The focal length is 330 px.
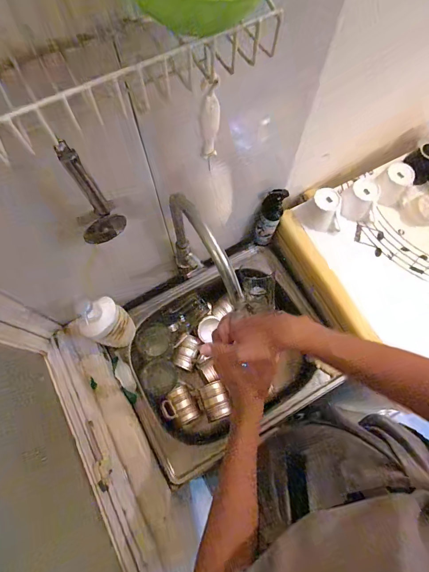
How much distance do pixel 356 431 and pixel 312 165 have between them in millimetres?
816

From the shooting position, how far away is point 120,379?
2.418 feet

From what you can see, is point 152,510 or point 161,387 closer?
point 152,510

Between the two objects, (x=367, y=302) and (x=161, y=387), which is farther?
(x=161, y=387)

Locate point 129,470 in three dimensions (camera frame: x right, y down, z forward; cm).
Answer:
(-16.7, 36.3, 65.0)

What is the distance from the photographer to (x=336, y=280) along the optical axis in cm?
73.1

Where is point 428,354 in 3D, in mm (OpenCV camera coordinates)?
(454, 146, 700)

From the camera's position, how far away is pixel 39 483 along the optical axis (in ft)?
1.66

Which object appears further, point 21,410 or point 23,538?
point 21,410

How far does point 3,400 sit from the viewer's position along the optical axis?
482mm

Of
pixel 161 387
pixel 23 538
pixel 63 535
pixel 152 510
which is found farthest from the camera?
pixel 161 387

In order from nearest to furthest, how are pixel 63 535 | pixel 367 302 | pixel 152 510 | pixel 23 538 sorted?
pixel 23 538, pixel 63 535, pixel 152 510, pixel 367 302

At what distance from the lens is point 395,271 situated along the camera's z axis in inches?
29.58

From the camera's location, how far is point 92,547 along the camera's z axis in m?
0.53

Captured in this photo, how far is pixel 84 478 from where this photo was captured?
1.882 ft

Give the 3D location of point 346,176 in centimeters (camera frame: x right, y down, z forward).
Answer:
(40.9, -33.9, 102.3)

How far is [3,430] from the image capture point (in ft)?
1.54

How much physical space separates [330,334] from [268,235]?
0.42 m

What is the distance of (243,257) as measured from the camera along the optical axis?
88.2 cm

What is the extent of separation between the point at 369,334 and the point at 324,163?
0.59 m

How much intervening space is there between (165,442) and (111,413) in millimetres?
137

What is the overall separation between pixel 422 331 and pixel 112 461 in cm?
69.3

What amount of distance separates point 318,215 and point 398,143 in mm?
384
